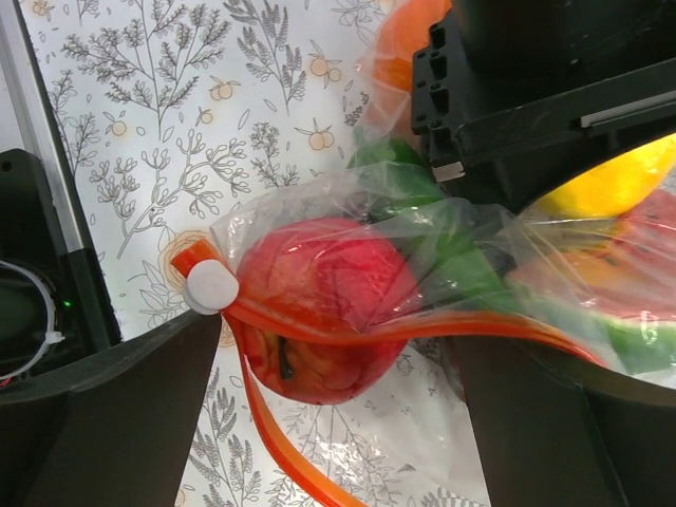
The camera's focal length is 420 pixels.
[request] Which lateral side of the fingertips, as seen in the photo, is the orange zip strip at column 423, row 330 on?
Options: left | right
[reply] right
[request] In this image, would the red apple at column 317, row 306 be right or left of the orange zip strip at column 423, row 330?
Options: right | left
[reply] left
